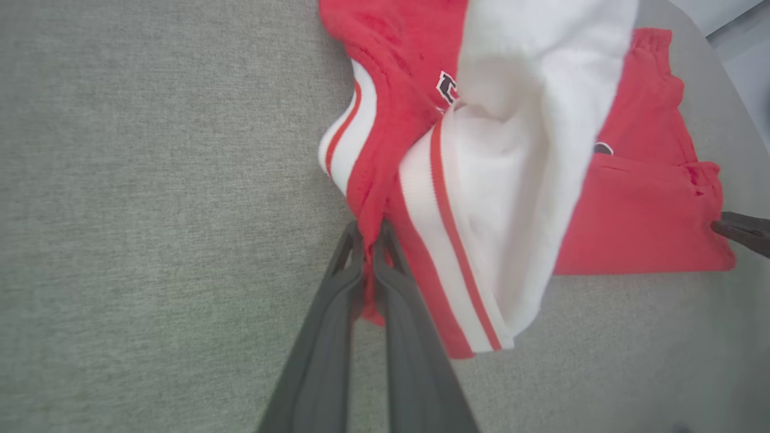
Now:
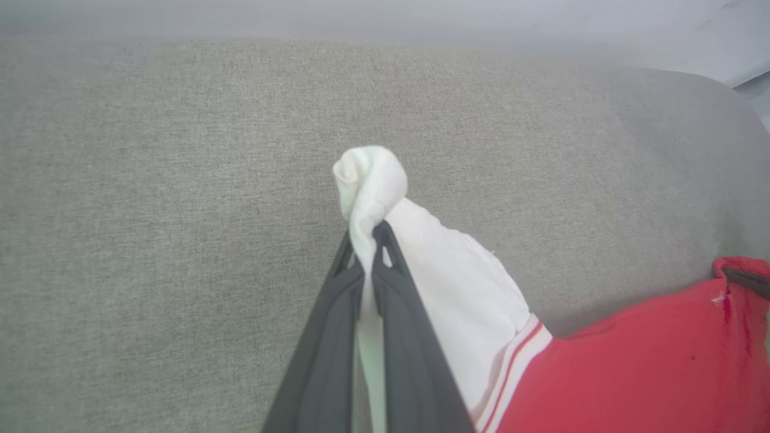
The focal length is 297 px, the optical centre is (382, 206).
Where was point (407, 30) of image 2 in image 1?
out of view
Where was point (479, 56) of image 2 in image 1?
out of view
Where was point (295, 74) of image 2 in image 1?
out of view
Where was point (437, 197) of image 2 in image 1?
out of view
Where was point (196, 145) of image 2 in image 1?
out of view
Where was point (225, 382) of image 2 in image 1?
[138, 56]
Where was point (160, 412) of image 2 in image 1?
[73, 70]
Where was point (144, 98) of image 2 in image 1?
out of view
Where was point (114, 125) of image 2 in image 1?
out of view
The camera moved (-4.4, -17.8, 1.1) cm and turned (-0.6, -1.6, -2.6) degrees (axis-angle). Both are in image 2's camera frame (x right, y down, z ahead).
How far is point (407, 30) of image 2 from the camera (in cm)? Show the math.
Same point in image 1: out of view, so can't triangulate
Depth ~ 41.3 cm
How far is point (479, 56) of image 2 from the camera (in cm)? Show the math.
Same point in image 1: out of view, so can't triangulate
Depth ~ 27.8 cm
